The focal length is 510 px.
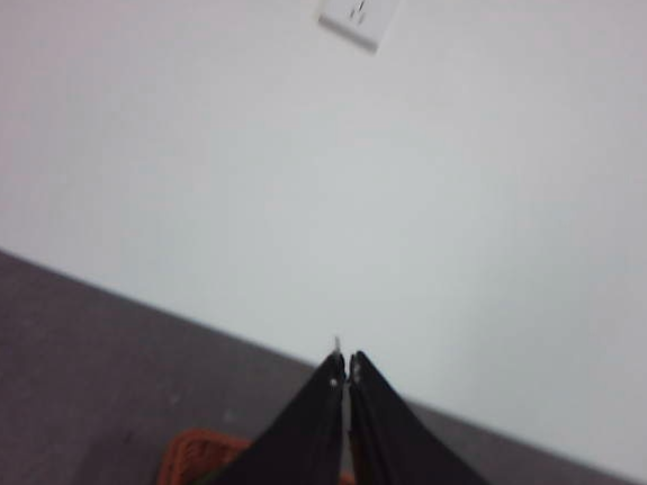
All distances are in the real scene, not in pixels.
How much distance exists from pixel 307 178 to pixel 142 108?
9.31 inches

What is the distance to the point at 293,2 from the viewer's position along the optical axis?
26.84 inches

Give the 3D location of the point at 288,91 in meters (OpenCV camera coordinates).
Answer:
(-0.048, -0.207, 0.708)

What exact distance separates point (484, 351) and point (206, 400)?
46.6 cm

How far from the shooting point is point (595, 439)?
3.001 ft

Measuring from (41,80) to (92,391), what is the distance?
1.315ft

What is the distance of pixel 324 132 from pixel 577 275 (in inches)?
18.72

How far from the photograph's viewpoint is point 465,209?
0.775 meters

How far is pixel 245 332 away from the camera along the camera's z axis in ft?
2.606

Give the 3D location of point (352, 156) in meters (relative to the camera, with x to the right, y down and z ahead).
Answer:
(0.042, -0.124, 0.738)

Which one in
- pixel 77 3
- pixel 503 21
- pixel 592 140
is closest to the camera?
pixel 77 3

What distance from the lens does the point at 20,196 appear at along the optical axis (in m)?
0.709

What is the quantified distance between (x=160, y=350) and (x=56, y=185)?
26.4 centimetres

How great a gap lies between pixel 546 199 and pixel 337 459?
2.527 feet

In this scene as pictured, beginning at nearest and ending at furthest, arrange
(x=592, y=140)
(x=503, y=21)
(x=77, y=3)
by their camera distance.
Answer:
(x=77, y=3), (x=503, y=21), (x=592, y=140)

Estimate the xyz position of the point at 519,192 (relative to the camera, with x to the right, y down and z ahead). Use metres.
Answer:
(0.302, -0.077, 0.776)

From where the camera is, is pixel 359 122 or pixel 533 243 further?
pixel 533 243

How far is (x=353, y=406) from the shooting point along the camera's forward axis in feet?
0.337

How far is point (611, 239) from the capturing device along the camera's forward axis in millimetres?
811

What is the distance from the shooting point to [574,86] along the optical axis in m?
0.743

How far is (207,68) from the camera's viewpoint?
691 mm

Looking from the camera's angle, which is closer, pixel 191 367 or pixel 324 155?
pixel 191 367

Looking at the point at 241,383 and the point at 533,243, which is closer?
the point at 241,383
